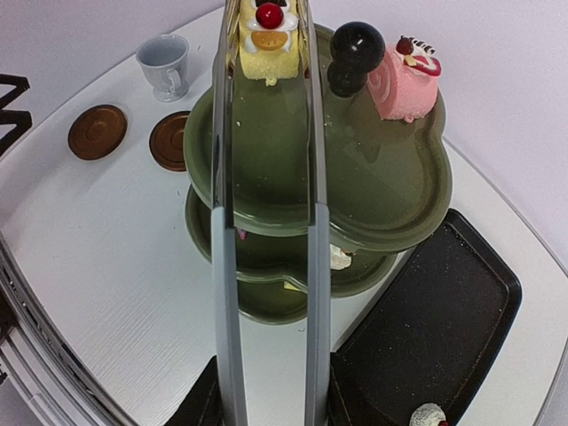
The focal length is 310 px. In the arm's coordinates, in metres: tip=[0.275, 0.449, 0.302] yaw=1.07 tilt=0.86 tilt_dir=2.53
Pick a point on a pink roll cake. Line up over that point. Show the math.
Pink roll cake: pixel (403, 83)
Going straight down, the gripper lands at: (248, 343)
Error right in the picture ≈ 0.087 m
Error up in the picture ≈ 0.155 m
Picture right, in the arm's axes = (cos(yaw), sin(yaw)) = (cos(1.07), sin(1.07)) = (0.480, 0.877)
Picture up, in the arm's axes = (-sin(yaw), cos(yaw)) = (-0.877, 0.480)
Move = error right × picture right + error up × picture up = 0.087 × (0.480, 0.877) + 0.155 × (-0.877, 0.480) = (-0.094, 0.151) m
New position = tip + move = (0.275, 0.449) + (-0.094, 0.151) = (0.181, 0.600) m
Distance to move = √((-0.094)² + 0.151²) = 0.178 m
Lined up before moving (within 0.02 m)? 0.178 ≥ 0.02, so no
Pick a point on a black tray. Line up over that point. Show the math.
Black tray: pixel (427, 343)
Going straight down, the gripper lands at: (248, 343)
Error right in the picture ≈ 0.265 m
Error up in the picture ≈ -0.021 m
Picture right, in the arm's axes = (cos(yaw), sin(yaw)) = (cos(1.07), sin(1.07)) = (0.480, 0.877)
Picture up, in the arm's axes = (-sin(yaw), cos(yaw)) = (-0.877, 0.480)
Move = error right × picture right + error up × picture up = 0.265 × (0.480, 0.877) + (-0.021) × (-0.877, 0.480) = (0.146, 0.222) m
New position = tip + move = (0.275, 0.449) + (0.146, 0.222) = (0.421, 0.671) m
Distance to move = √(0.146² + 0.222²) = 0.266 m
Lined up before moving (within 0.02 m)? 0.266 ≥ 0.02, so no
